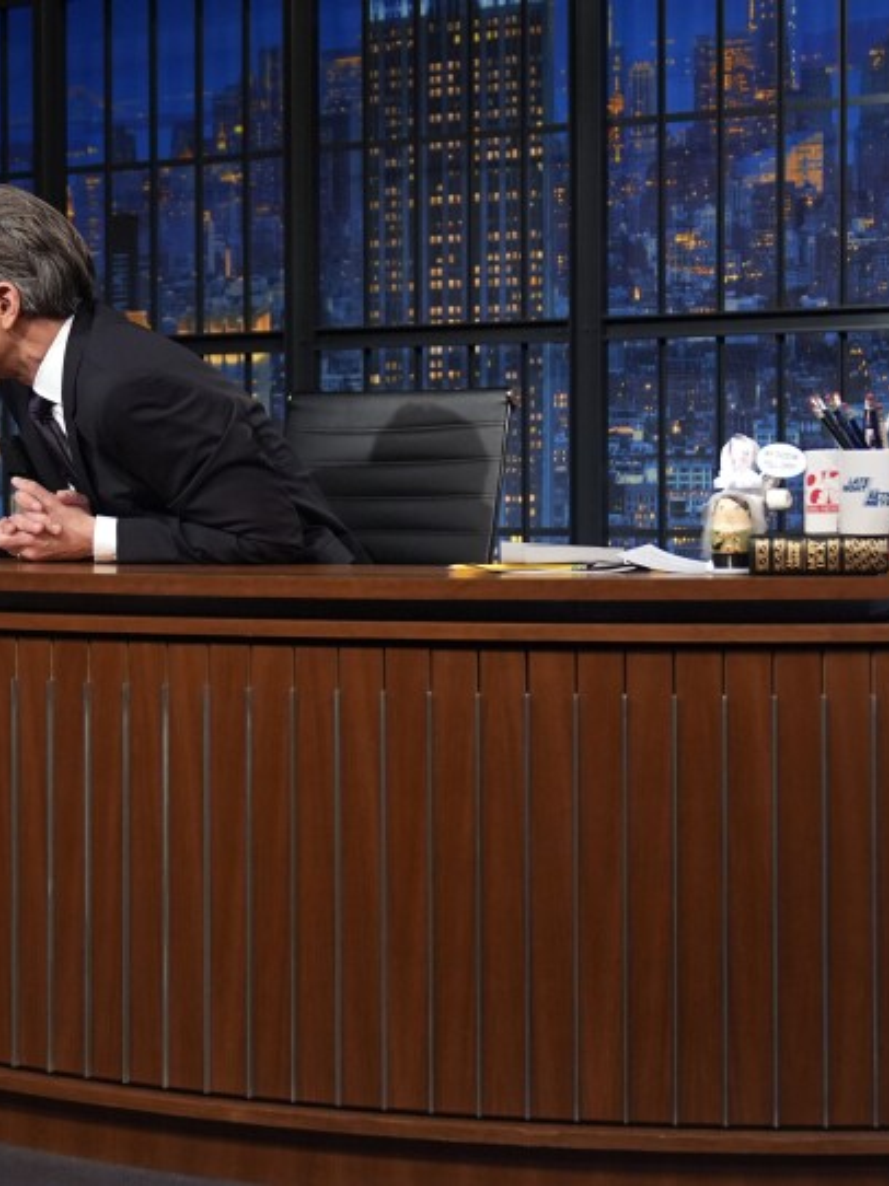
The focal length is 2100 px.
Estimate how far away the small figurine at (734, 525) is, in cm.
261.5
